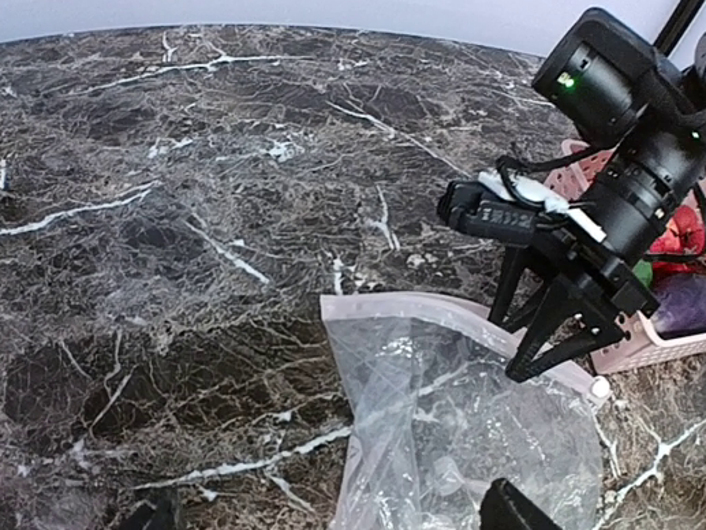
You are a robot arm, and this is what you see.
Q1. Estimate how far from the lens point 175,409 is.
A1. Approximately 0.277 meters.

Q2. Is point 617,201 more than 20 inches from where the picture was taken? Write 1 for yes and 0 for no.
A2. 0

